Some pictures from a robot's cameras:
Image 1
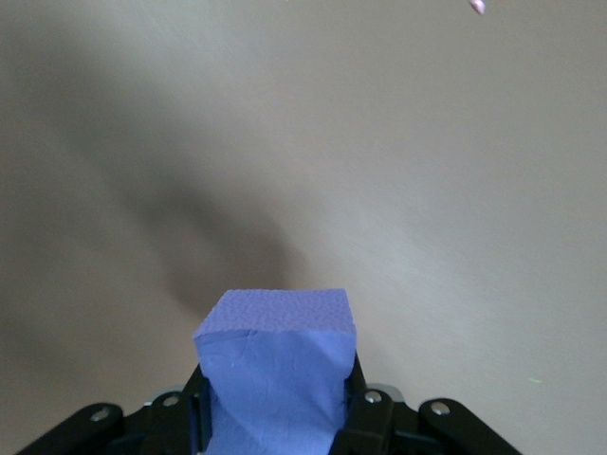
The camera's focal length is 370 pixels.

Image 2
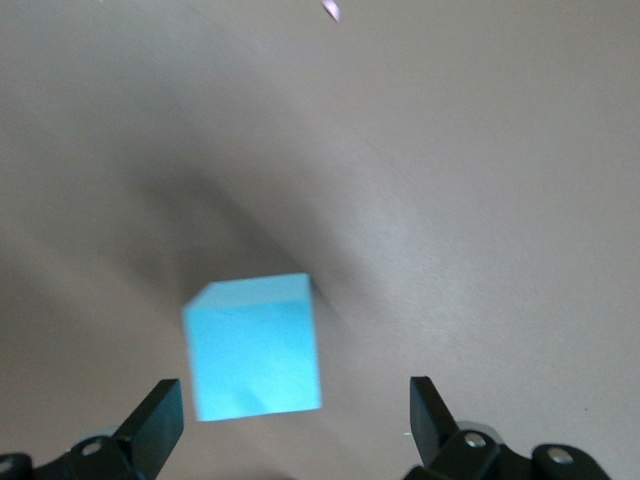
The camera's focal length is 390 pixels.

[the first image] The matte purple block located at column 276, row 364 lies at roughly 13 cm from the camera.
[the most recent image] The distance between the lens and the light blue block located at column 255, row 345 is 19 cm.
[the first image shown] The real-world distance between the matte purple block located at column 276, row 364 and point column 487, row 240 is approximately 20 cm.
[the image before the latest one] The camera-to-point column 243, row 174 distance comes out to 26 cm.
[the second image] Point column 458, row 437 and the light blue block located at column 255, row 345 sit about 11 cm from each other.
